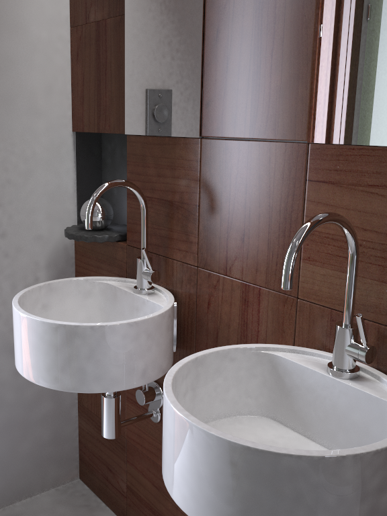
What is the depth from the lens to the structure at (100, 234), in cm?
187.5
